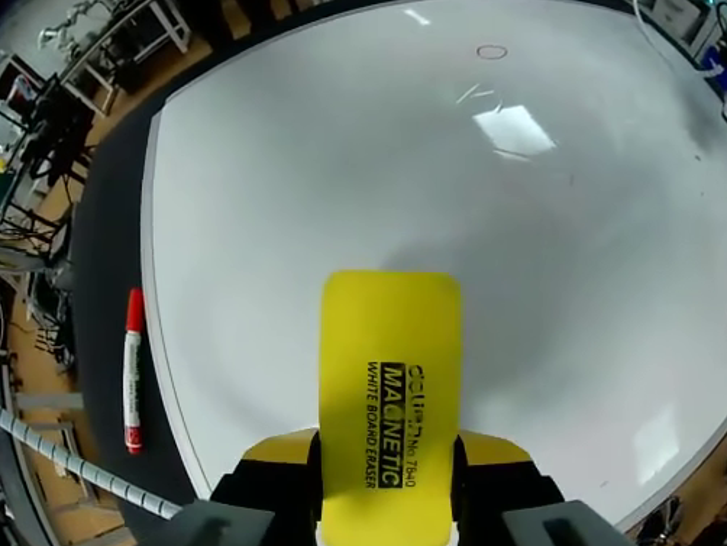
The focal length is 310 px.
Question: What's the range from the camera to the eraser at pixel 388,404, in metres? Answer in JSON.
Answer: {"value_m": 0.088}

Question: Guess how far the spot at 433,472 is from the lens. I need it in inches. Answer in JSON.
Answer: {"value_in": 3.2}

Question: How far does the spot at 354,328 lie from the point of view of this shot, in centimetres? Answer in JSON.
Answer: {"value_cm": 9.6}

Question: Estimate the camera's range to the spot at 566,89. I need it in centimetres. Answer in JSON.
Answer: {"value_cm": 19.9}

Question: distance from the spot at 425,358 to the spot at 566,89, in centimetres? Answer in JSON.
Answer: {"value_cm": 28.3}

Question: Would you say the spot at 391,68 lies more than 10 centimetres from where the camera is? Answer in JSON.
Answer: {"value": true}

